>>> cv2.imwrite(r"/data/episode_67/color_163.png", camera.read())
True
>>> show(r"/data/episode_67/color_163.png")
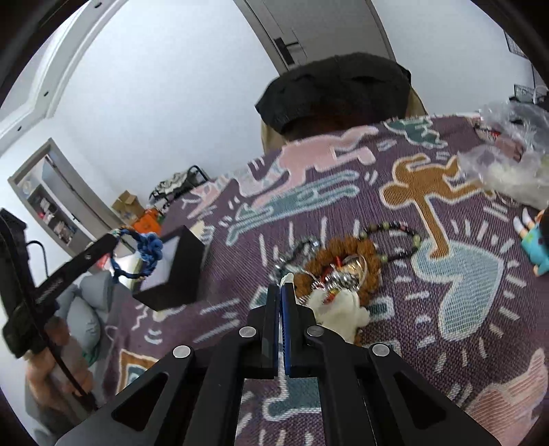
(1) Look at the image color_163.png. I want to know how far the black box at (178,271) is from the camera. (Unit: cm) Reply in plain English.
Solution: The black box at (178,271) appears at a camera distance of 27.9 cm.
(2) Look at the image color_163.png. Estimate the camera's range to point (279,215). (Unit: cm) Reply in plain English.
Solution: In camera coordinates, point (279,215) has a depth of 32.9 cm.
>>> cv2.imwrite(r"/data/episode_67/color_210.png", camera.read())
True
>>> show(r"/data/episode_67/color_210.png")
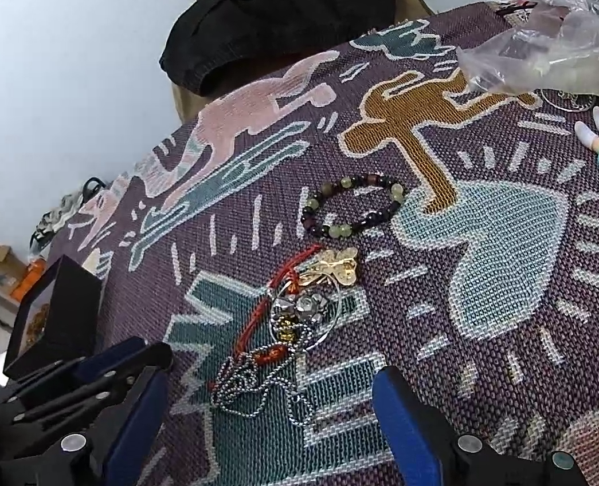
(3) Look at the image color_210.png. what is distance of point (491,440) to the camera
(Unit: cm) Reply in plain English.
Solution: Point (491,440) lies at roughly 11.6 cm from the camera.
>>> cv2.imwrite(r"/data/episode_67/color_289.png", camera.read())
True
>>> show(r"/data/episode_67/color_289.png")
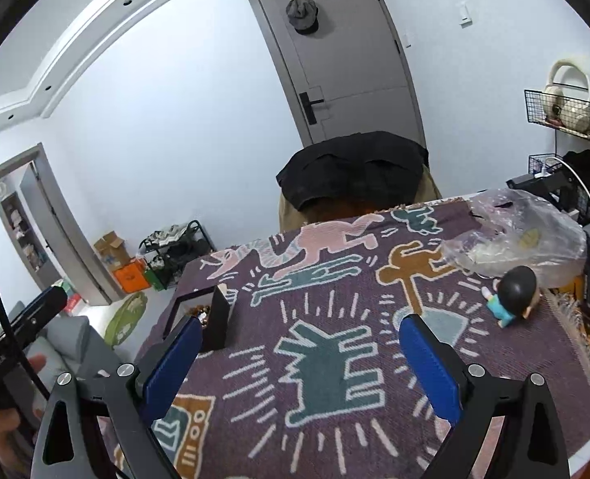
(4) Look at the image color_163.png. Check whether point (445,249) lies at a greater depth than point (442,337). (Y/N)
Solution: Y
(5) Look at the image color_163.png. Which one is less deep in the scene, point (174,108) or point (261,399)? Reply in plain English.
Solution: Between point (174,108) and point (261,399), the one more in the foreground is point (261,399).
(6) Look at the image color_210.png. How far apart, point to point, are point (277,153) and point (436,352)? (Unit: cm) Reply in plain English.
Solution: Measured point to point, point (277,153) and point (436,352) are 24.4 cm apart.
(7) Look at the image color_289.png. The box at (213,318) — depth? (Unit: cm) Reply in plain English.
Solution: The box at (213,318) has a depth from the camera of 41.2 cm.
